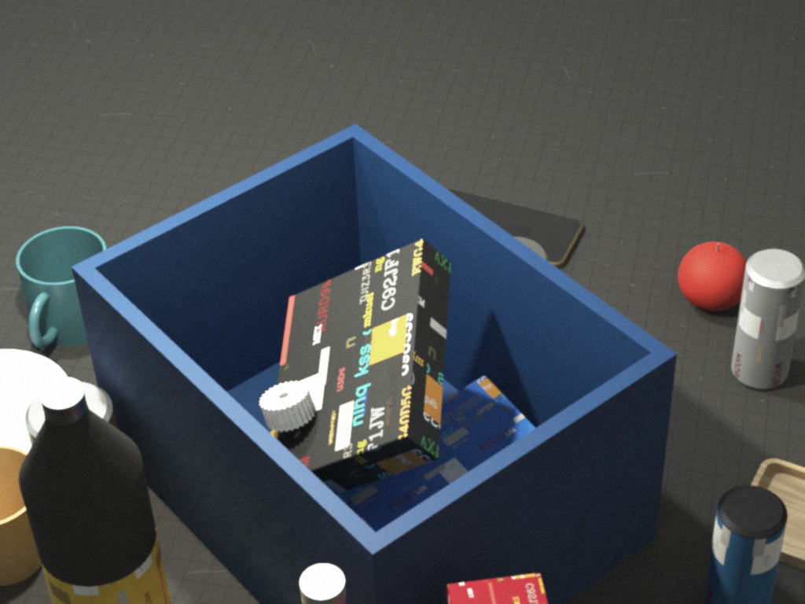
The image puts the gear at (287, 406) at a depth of 129 cm.
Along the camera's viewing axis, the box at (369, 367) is 130 cm out.
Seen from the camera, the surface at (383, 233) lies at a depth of 152 cm.
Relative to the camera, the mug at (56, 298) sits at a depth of 156 cm.
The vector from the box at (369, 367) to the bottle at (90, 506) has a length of 27 cm.
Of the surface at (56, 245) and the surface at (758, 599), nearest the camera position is the surface at (758, 599).
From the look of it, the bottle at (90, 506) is 114 cm from the camera.
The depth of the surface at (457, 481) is 117 cm.
